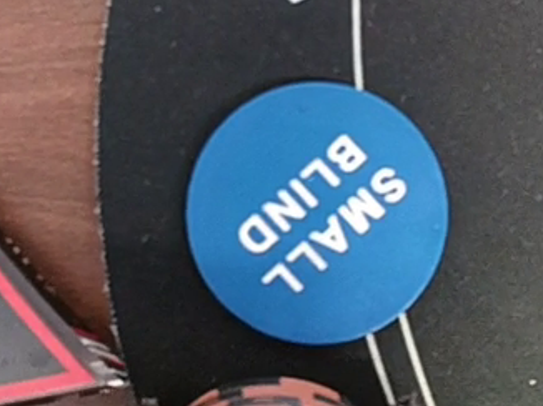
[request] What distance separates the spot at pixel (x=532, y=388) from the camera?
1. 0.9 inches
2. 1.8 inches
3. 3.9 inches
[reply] 3. 3.9 inches
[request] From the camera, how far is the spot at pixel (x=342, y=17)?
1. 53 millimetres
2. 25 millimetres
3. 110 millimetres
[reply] 3. 110 millimetres
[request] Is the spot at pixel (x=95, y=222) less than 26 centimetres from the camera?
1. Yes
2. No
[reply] 1. Yes
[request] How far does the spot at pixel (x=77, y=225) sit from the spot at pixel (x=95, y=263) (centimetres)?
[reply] 0.9 centimetres.
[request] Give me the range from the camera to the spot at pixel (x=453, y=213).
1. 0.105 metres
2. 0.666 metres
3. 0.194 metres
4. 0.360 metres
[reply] 1. 0.105 metres
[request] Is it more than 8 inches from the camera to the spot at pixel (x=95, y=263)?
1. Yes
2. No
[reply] 2. No
